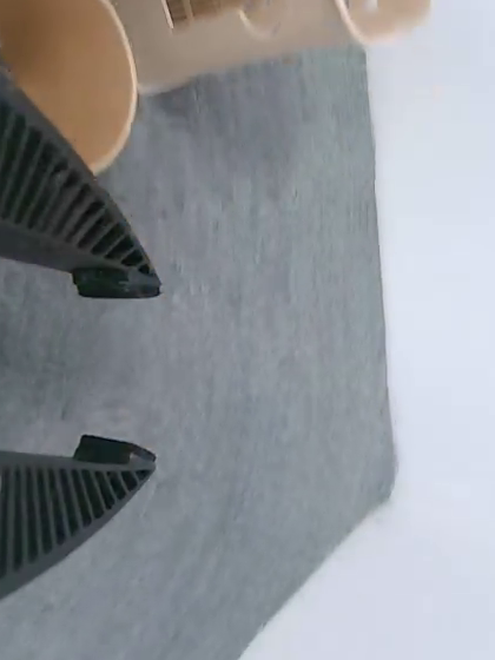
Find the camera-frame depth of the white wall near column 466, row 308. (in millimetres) About 521 millimeters
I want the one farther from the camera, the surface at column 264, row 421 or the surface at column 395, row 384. The surface at column 395, row 384
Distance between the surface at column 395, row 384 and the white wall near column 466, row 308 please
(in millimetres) About 134 millimeters
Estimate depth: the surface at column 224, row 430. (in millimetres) About 427 millimeters
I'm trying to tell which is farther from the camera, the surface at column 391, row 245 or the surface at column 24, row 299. The surface at column 391, row 245
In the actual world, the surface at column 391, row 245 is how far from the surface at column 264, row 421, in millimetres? About 231 millimeters
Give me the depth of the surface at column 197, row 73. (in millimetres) About 288 millimeters
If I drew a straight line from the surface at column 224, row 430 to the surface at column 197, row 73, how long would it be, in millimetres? About 259 millimeters
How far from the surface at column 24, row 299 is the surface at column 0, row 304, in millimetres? About 13 millimeters
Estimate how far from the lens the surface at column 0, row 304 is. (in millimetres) About 286 millimeters
